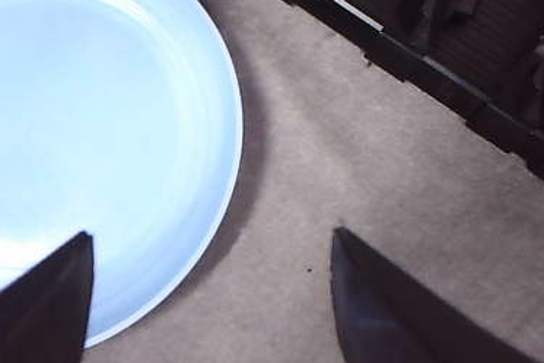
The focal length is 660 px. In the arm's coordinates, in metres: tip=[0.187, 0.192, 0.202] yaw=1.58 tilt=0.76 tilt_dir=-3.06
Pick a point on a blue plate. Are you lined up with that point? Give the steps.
Blue plate: at (29, 88)
Going straight down, the gripper lands at: (233, 315)
Gap right in the image ≈ -0.098 m
Gap up in the image ≈ 0.103 m
Image right, in the arm's axes = (cos(yaw), sin(yaw)) = (cos(1.58), sin(1.58)) = (-0.009, 1.000)
Image up, in the arm's axes = (-sin(yaw), cos(yaw)) = (-1.000, -0.009)
Move = gap right * image right + gap up * image up = -0.098 * (-0.009, 1.000) + 0.103 * (-1.000, -0.009) = (-0.102, -0.099) m
New position = tip + move = (0.187, 0.192) + (-0.102, -0.099) = (0.085, 0.093) m
Length of the move = sqrt((-0.102)^2 + (-0.099)^2) = 0.142 m
Lined up (within 0.02 m)? 0.142 >= 0.02, so no
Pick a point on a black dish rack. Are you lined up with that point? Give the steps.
Black dish rack: at (522, 19)
Going straight down, the gripper lands at: (233, 315)
Gap right in the image ≈ 0.144 m
Gap up in the image ≈ 0.142 m
Image right, in the arm's axes = (cos(yaw), sin(yaw)) = (cos(1.58), sin(1.58)) = (-0.009, 1.000)
Image up, in the arm's axes = (-sin(yaw), cos(yaw)) = (-1.000, -0.009)
Move = gap right * image right + gap up * image up = 0.144 * (-0.009, 1.000) + 0.142 * (-1.000, -0.009) = (-0.143, 0.143) m
New position = tip + move = (0.187, 0.192) + (-0.143, 0.143) = (0.044, 0.335) m
Length of the move = sqrt((-0.143)^2 + 0.143^2) = 0.202 m
Lined up (within 0.02 m)? 0.202 >= 0.02, so no
